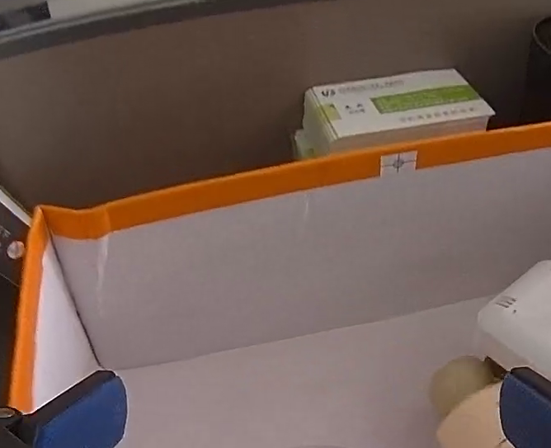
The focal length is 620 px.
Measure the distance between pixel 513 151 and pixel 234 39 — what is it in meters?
0.16

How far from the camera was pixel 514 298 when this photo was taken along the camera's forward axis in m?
0.23

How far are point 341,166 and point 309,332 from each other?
9.6 centimetres

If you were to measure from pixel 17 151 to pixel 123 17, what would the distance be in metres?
0.10

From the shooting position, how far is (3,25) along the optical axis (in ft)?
0.95

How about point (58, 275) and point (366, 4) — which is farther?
point (366, 4)

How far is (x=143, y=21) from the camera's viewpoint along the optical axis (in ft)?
0.98

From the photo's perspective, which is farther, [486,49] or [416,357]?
[486,49]

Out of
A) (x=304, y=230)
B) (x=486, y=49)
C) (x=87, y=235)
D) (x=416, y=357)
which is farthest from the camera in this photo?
(x=486, y=49)

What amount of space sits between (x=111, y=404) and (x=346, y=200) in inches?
5.59

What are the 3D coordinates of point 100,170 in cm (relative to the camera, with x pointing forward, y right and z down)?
(34.8, -10.2, -3.1)

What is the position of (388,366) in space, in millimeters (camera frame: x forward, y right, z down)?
(276, 52, 66)

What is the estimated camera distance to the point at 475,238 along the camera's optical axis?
27.1 centimetres

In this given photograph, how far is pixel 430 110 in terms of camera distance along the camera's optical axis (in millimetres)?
318

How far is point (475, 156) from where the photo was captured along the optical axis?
24.0 cm

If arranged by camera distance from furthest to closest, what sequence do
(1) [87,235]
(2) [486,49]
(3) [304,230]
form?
(2) [486,49] → (3) [304,230] → (1) [87,235]

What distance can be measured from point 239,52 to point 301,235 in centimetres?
12.5

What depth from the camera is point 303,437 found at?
25.3 cm

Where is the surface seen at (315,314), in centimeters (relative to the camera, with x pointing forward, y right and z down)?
(28.3, 1.8, 4.2)

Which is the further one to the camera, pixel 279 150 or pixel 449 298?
pixel 279 150

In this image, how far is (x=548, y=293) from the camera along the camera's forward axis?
227 millimetres

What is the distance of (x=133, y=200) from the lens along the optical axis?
22.1 centimetres

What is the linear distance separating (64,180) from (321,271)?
0.563ft
